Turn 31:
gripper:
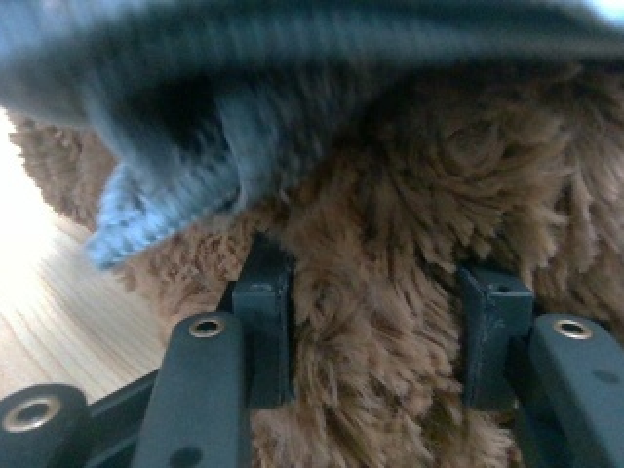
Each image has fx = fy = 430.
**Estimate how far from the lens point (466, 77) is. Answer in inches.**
~3 inches

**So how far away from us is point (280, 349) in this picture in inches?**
~3 inches

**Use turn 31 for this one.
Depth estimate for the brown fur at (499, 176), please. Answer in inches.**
~3 inches

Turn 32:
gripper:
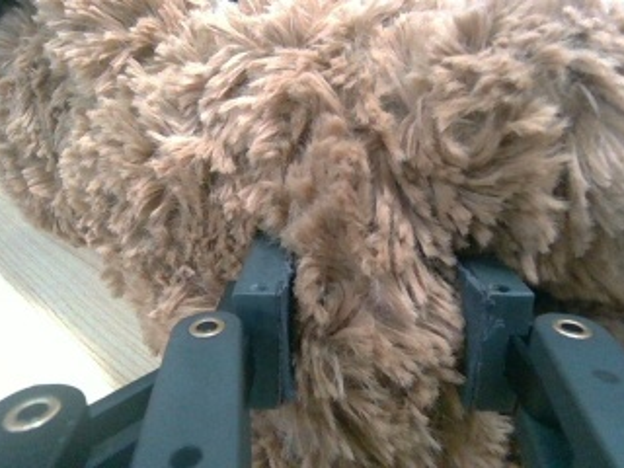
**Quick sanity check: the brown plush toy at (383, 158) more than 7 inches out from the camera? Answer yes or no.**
no

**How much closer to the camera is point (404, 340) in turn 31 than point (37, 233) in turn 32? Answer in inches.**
7 inches

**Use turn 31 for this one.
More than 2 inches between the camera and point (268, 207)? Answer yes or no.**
yes

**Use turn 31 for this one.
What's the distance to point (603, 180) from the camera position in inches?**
~3 inches

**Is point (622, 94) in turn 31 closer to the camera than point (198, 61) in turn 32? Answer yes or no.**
yes

